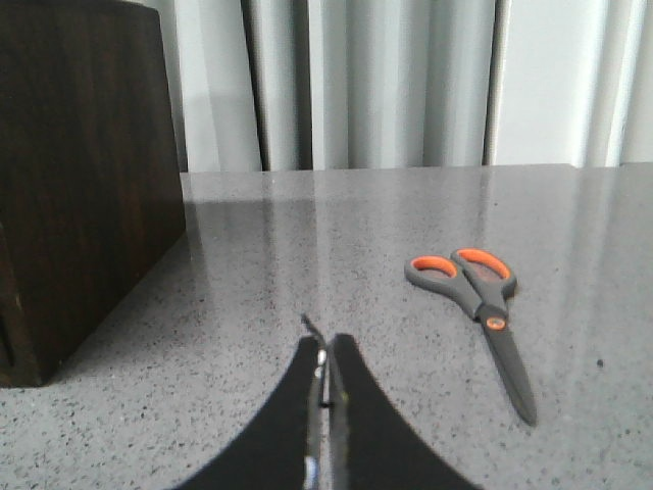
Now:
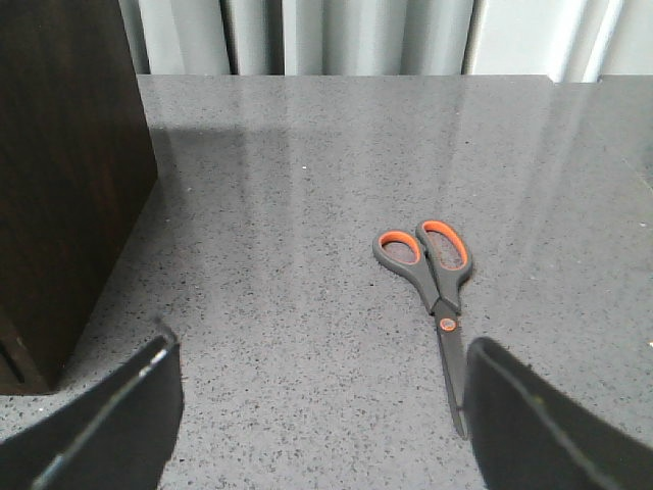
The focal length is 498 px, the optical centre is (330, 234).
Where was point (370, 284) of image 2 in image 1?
[404, 299]
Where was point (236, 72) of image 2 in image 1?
[267, 170]
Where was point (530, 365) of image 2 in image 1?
[601, 362]
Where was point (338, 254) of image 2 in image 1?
[367, 279]
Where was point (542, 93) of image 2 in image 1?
[566, 174]
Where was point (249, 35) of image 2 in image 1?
[281, 134]
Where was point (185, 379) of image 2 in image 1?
[194, 374]
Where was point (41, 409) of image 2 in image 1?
[28, 401]
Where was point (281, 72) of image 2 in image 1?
[309, 168]
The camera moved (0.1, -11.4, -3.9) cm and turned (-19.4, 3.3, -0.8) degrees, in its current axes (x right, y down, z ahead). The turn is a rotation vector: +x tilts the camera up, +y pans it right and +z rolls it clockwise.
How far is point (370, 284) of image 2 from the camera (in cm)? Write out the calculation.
In image 1: (404, 299)
Lens distortion: small
Corrected for the turn = (404, 299) rotated by (19.4, -3.3, 0.8) degrees = (376, 129)
Parallax in y = 129 − 284 = -155 px
Pixels from centre = 129 − 234 = -105 px
Depth = (focal length × move down − pixels from centre × move ahead) ÷ parallax = (498 × (-11.4) − (-105) × (-3.9)) ÷ (-155) = (-5677.2 − 409.5) ÷ (-155) = -6086.7 ÷ (-155) = 39.3 cm
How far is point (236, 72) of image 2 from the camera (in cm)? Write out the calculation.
In image 1: (267, 170)
Lens distortion: small
Corrected for the turn = (267, 170) rotated by (19.4, -3.3, 0.8) degrees = (231, -20)
Parallax in y = -20 − 72 = -92 px
Pixels from centre = -20 − 234 = -254 px
Depth = (focal length × move down − pixels from centre × move ahead) ÷ parallax = (498 × (-11.4) − (-254) × (-3.9)) ÷ (-92) = (-5677.2 − 990.6) ÷ (-92) = -6667.8 ÷ (-92) = 72.5 cm
